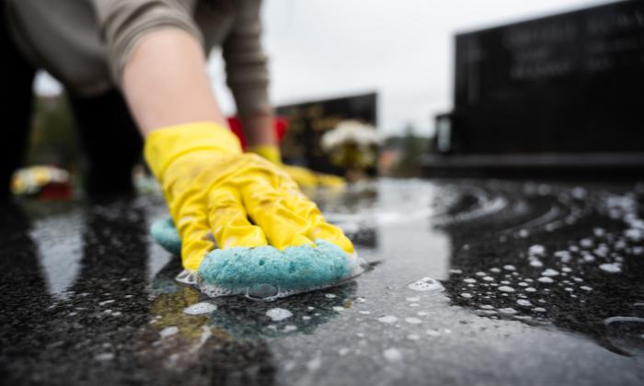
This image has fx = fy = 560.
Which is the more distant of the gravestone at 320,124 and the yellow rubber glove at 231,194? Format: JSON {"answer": "gravestone"}
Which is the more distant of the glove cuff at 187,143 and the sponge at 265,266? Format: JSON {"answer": "glove cuff"}
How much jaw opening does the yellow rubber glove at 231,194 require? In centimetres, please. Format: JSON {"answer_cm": 10.1}
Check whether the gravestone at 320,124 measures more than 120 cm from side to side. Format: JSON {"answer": false}
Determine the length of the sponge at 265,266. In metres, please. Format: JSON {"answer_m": 0.133}
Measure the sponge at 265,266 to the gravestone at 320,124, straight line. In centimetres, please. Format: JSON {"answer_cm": 359.5}
